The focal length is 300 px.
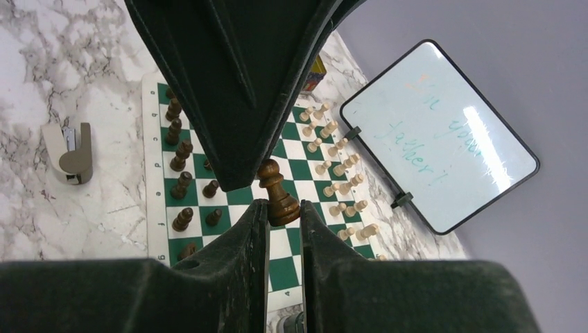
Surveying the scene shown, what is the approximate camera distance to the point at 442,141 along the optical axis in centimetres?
52.6

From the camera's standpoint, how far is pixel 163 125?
0.387 meters

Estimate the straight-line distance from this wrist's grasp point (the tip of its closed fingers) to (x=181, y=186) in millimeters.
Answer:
225

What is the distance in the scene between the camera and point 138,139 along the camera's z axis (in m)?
0.362

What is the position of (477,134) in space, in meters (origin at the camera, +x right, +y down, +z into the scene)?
(0.313, -0.059, 0.514)

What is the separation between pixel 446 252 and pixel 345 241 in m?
0.243

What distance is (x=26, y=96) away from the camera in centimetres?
32.0

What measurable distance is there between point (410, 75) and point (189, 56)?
0.512 meters

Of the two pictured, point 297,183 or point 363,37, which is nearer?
point 297,183

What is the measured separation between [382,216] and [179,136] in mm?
351

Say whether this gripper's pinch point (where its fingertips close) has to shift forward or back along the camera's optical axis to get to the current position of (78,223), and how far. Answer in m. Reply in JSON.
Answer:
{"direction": "forward", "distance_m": 0.140}

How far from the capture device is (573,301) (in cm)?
49.3

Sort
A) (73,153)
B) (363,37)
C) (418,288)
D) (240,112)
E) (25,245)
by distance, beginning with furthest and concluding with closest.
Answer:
(363,37) → (73,153) → (25,245) → (240,112) → (418,288)

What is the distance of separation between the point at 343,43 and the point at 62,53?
60.3cm

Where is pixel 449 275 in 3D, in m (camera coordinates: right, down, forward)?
(0.017, 0.012, 0.032)

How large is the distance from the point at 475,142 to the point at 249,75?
20.65 inches

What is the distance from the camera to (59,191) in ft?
0.967

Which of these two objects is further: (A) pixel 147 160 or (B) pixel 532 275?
(B) pixel 532 275

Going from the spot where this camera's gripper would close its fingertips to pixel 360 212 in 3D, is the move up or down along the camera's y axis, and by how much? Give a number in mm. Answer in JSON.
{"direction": "down", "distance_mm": 54}

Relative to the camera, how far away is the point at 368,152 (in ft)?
1.821

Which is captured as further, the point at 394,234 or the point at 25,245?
the point at 394,234

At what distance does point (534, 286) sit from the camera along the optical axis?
53.2 centimetres

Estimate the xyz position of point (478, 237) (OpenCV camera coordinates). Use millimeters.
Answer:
(364, 138, 595)

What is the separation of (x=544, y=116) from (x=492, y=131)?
0.080 meters

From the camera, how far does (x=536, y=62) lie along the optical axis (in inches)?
19.20

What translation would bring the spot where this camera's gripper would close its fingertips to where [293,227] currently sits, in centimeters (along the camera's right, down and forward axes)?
(0.3, 6.1, 26.2)

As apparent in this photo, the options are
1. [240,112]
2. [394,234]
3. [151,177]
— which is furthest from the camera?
[394,234]
